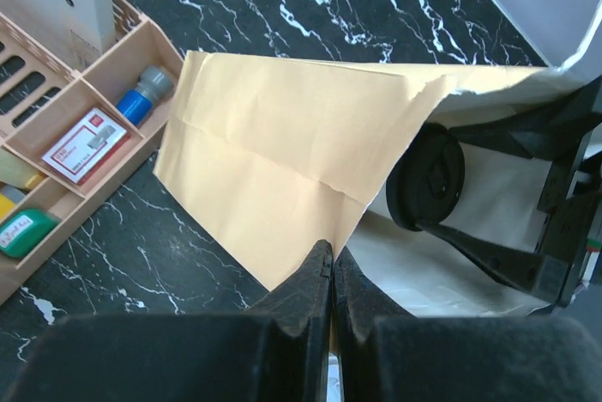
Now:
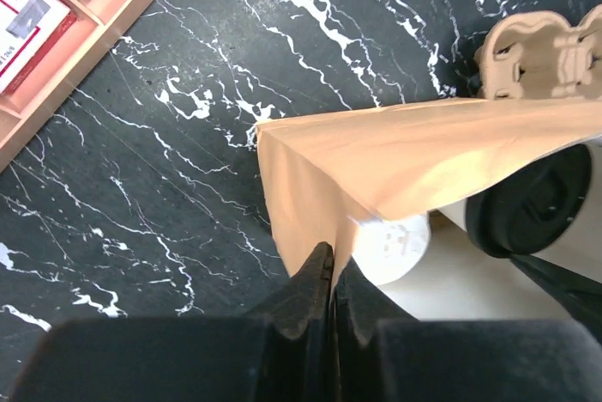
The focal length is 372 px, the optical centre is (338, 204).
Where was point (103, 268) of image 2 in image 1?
hidden
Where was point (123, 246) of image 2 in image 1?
[141, 305]
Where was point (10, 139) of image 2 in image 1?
[72, 216]
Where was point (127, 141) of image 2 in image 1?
[153, 220]
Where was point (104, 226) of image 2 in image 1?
[128, 287]
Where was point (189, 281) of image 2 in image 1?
hidden
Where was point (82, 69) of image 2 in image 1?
[128, 168]
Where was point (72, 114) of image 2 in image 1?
[117, 202]
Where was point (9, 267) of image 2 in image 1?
[50, 322]
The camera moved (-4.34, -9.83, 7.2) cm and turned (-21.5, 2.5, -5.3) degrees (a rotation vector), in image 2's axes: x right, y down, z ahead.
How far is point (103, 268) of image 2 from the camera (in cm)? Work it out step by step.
Same point in image 1: hidden, so can't triangulate
Estimated depth ≈ 31.5 cm
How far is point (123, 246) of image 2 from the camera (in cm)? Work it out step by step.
Same point in image 1: (141, 305)
Lens distortion: small
Without the rotation = (141, 305) rotated by (21.5, -2.5, 5.3) degrees = (122, 144)
Parallax in y = 144 - 246 = -102 px
Pixels from centre = 144 - 204 = -60 px
Depth = (focal length × move down - pixels from centre × move ahead) / parallax = (372 × (-9.83) - (-60) × 7.2) / (-102) = (-3656.76 - (-432)) / (-102) = -3224.76 / (-102) = 31.6 cm
